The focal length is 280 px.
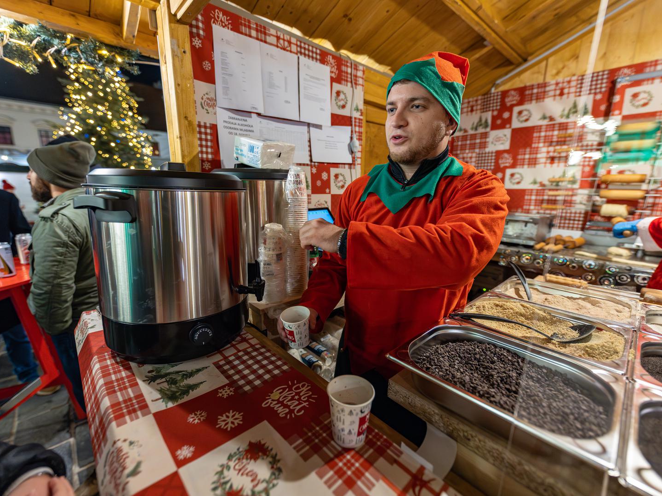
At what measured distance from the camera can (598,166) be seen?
2132 millimetres

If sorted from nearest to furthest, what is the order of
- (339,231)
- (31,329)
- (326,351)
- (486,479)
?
(486,479) → (339,231) → (326,351) → (31,329)

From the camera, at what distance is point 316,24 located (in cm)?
178

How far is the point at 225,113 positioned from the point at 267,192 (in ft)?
2.10

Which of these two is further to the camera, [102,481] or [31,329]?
[31,329]

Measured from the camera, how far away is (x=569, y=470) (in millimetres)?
396

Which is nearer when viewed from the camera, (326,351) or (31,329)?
(326,351)

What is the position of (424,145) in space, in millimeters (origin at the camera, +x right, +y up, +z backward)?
(304, 335, -913)

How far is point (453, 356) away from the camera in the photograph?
67 centimetres

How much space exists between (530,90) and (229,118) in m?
2.94

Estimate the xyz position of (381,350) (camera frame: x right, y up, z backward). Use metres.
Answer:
(0.17, -0.35, -0.96)

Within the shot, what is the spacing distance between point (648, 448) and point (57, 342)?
8.05ft

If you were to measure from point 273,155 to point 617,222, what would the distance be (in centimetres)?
259

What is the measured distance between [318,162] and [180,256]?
1.55 meters

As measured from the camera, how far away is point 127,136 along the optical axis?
253 cm

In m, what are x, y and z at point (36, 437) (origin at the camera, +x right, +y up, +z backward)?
(-1.70, -1.10, -1.59)

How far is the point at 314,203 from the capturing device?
209 centimetres

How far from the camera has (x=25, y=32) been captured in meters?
1.70

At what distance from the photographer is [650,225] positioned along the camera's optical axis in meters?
1.66

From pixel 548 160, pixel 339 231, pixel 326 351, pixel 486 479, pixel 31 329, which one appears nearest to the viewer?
pixel 486 479

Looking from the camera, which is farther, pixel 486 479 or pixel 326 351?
pixel 326 351

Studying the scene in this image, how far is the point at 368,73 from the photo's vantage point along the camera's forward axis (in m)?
2.28

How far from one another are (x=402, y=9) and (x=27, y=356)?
3.63 metres
